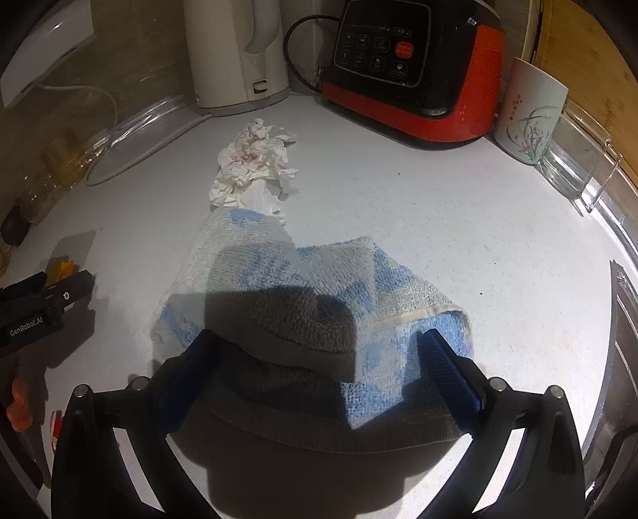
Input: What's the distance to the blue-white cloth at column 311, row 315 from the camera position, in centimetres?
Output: 9.1 cm
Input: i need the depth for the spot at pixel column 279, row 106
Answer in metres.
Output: 0.288 m
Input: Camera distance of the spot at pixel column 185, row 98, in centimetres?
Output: 33.4 cm
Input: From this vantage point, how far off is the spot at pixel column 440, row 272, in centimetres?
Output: 13.6 cm
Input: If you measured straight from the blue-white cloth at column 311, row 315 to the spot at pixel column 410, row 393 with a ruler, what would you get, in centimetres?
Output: 6.0 cm
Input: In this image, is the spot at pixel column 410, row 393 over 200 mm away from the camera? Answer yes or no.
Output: no
